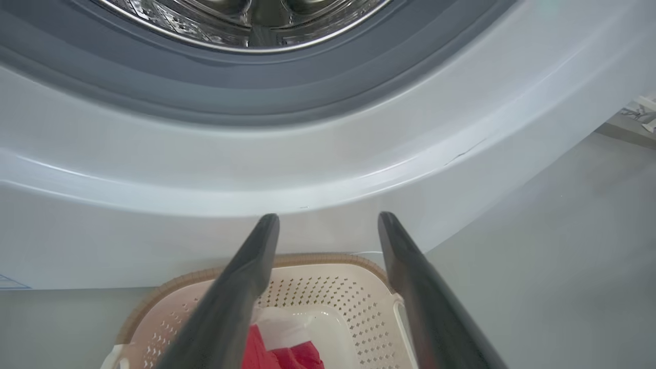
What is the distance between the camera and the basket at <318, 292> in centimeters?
37.7 cm
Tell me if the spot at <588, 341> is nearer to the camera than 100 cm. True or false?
true
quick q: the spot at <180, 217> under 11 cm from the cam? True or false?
false
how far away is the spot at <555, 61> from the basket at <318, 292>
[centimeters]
36.1 cm
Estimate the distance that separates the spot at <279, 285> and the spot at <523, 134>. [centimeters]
31.2 cm
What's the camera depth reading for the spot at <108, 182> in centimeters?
18.2 cm
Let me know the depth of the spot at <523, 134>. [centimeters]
19.5 cm
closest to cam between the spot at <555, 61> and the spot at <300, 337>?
the spot at <555, 61>
